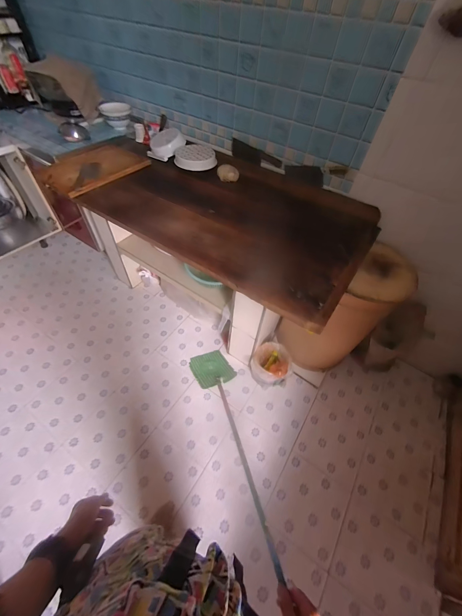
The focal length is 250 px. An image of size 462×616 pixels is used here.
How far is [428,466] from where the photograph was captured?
3.722ft

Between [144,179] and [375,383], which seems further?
[375,383]

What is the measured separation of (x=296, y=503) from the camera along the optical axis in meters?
1.039

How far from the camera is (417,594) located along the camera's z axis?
889 millimetres

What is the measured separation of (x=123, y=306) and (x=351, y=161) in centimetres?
142.0

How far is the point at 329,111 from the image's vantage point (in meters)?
0.964

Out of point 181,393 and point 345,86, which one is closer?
point 345,86

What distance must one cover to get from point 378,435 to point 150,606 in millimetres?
1330

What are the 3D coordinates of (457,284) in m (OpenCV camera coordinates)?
(1.096, -0.113, 1.203)

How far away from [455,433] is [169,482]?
1295 mm

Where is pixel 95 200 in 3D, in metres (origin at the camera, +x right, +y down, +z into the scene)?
(-0.584, -0.463, 1.069)

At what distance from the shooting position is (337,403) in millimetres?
1299

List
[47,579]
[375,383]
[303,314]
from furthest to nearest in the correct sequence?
[375,383] → [303,314] → [47,579]

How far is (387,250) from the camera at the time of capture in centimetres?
102.3

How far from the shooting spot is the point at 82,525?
1.385ft

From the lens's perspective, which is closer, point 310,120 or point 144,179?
point 310,120

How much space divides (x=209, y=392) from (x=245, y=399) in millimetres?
191

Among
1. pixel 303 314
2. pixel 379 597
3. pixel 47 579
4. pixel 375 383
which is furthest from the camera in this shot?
pixel 375 383

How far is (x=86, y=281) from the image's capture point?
168.3cm

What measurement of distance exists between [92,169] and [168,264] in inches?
22.74

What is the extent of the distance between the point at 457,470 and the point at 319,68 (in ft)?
5.561

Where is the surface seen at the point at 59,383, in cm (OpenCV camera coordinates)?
(-86.8, 38.3, 126.0)

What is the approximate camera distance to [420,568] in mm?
931
